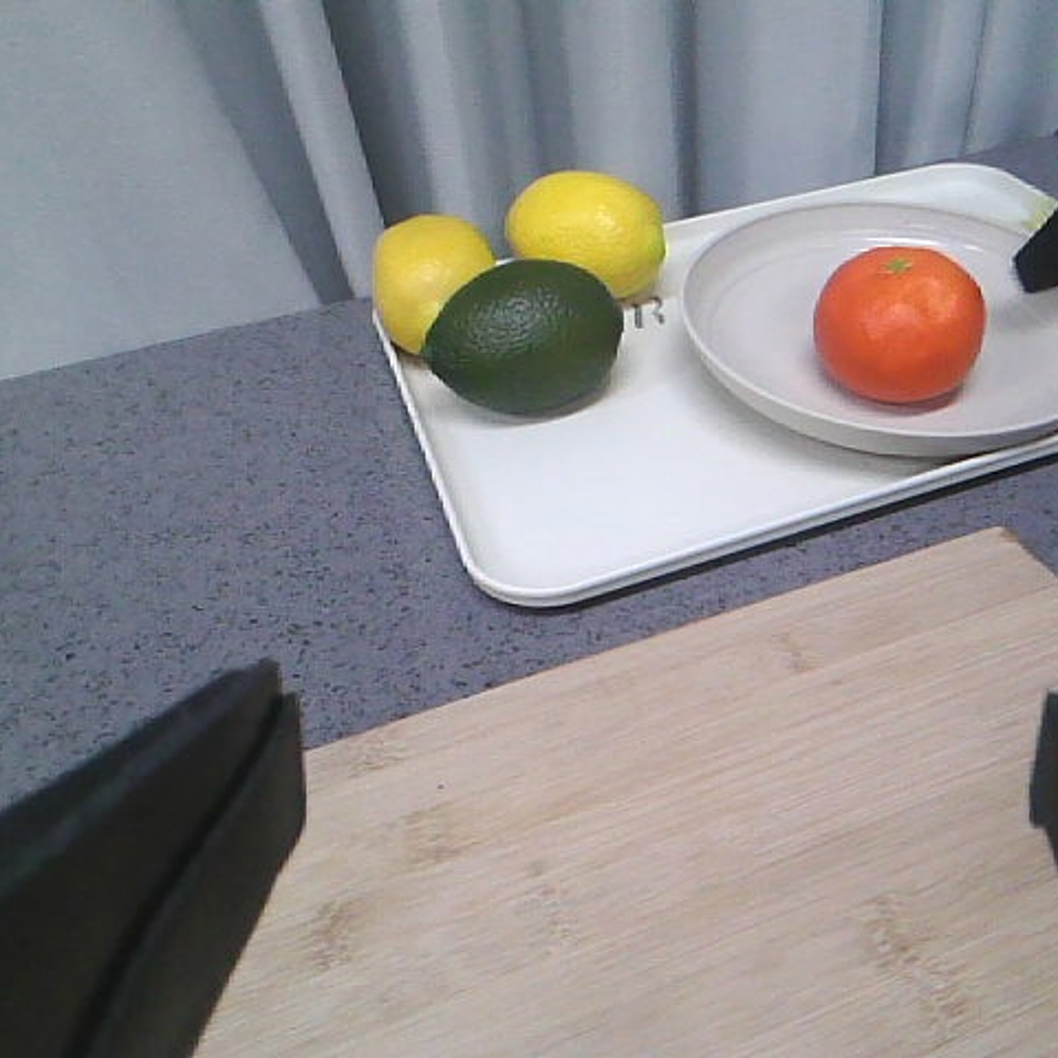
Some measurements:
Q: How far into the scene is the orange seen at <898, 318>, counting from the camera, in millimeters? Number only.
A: 431
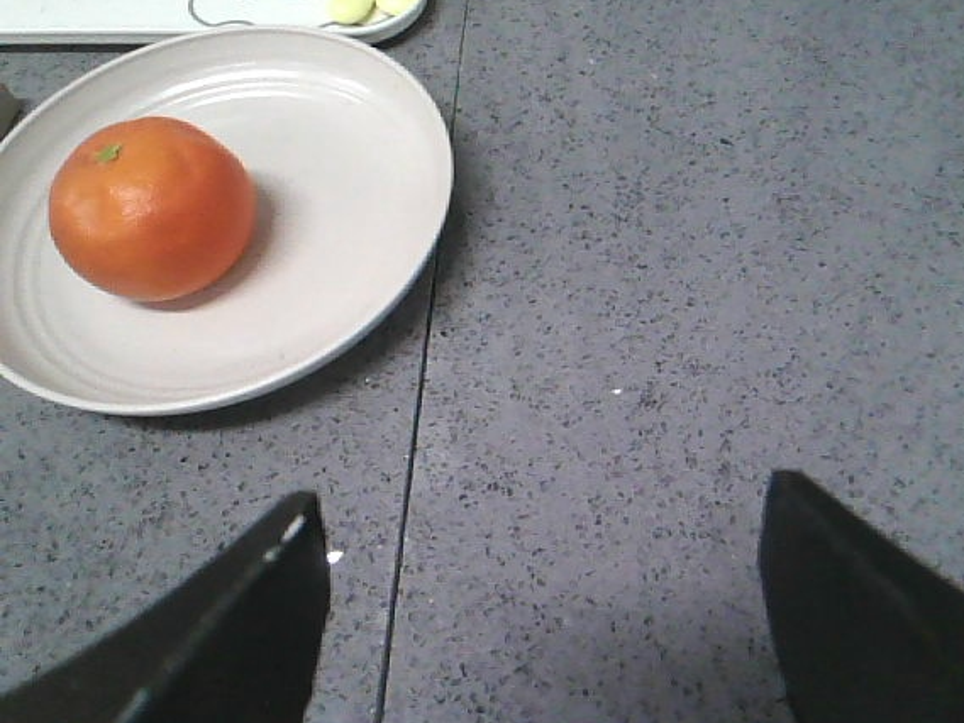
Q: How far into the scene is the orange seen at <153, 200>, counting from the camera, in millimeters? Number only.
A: 298
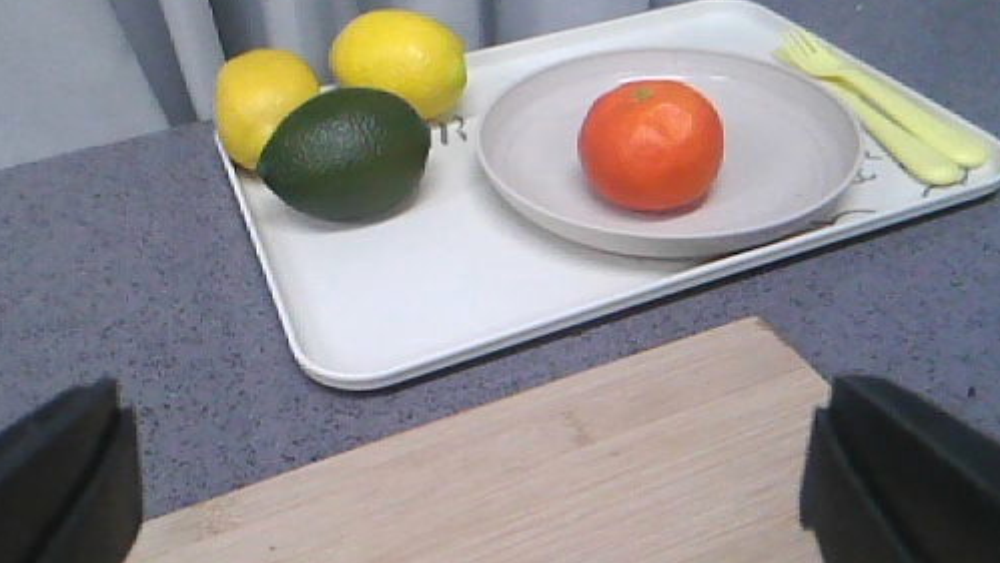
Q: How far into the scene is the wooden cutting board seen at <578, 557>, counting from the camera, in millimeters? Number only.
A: 320
